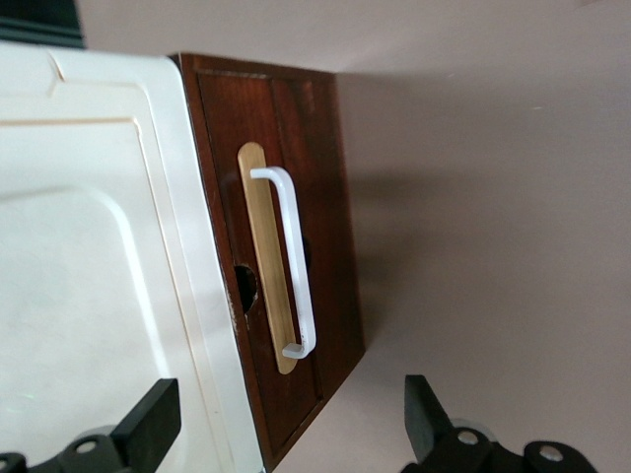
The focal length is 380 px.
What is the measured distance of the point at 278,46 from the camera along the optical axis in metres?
0.43

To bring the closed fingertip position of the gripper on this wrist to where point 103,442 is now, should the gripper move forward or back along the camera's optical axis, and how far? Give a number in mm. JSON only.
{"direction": "back", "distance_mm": 61}

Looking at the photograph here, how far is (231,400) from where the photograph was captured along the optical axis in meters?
0.30

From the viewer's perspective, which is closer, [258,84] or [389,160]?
[258,84]

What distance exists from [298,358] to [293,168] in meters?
0.18

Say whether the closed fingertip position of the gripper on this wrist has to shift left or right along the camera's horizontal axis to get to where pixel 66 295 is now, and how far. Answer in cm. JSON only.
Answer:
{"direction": "left", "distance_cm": 11.9}

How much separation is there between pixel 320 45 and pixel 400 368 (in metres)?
0.39

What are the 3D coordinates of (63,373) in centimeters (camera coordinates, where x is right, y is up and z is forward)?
(-13.3, -6.9, 19.8)

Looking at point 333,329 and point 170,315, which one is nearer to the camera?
point 170,315

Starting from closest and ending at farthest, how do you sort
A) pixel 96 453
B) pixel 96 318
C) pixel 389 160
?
pixel 96 453 → pixel 96 318 → pixel 389 160

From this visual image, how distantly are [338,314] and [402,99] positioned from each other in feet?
0.79

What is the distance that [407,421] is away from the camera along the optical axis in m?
0.14

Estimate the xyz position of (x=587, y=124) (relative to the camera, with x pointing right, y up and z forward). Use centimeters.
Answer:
(22.0, 9.6, 31.1)

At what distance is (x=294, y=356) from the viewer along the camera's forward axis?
0.34 m

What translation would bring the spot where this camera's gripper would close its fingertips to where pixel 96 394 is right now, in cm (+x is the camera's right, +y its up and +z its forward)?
(-11.2, -3.3, 4.9)

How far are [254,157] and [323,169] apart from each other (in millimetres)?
108

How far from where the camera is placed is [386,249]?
44.3 cm

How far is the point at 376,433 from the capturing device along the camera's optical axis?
545 millimetres

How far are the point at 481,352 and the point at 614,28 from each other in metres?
0.32

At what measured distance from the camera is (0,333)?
175 millimetres

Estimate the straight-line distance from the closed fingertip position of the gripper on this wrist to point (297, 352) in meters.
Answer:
0.18

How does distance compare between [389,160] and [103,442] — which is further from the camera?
[389,160]

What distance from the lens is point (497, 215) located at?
14.50 inches

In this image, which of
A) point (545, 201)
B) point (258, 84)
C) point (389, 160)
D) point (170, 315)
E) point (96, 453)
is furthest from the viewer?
point (389, 160)

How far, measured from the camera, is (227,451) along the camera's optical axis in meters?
0.30

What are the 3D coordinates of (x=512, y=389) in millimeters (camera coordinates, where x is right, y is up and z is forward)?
(212, -162, 416)

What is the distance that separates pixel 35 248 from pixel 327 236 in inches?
10.64
